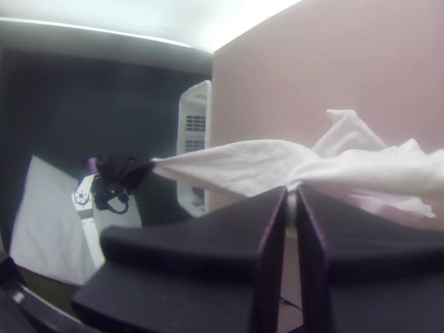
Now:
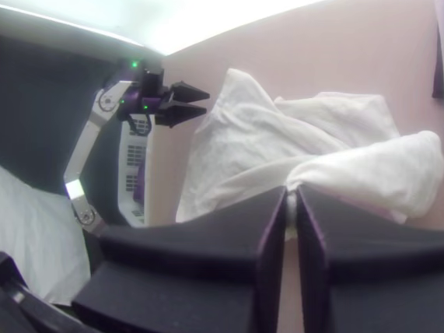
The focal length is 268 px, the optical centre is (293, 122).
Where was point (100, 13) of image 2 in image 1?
[146, 17]
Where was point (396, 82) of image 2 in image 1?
[426, 30]
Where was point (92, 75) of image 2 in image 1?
[142, 81]
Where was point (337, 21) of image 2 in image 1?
out of view
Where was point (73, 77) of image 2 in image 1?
[122, 84]
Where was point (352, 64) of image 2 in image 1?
[386, 22]
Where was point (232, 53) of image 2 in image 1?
[278, 33]
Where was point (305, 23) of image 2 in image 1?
out of view
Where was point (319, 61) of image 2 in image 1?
[357, 24]
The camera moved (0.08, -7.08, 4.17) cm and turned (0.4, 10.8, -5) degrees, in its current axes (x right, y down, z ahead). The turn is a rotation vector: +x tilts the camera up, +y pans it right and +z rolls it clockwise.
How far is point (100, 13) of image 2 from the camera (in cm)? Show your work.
Same point in image 1: (146, 17)
Lens distortion: too large to triangulate
Depth: about 75.0 cm
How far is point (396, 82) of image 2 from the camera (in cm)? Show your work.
Same point in image 1: (426, 30)
Lens distortion: too large to triangulate
Depth: about 36.4 cm
